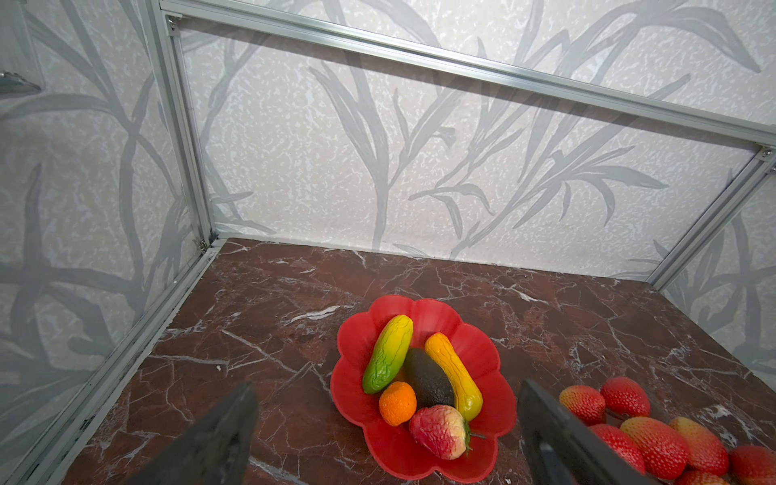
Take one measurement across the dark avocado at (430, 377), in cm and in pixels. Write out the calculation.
Actual size ≈ 4.9 cm
Edge pixels: (411, 386), (443, 372)
Apparent size = sqrt((443 - 411)^2 + (386 - 372)^2) = 35 px
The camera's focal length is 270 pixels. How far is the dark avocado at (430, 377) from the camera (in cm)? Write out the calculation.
Distance from the camera = focal length * actual size / apparent size = 270 * 4.9 / 35 = 37.8 cm
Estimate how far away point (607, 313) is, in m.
0.62
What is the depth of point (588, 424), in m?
0.26
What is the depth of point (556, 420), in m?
0.07
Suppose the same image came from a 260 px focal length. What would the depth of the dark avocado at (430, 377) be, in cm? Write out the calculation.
Distance from the camera = focal length * actual size / apparent size = 260 * 4.9 / 35 = 36.4 cm
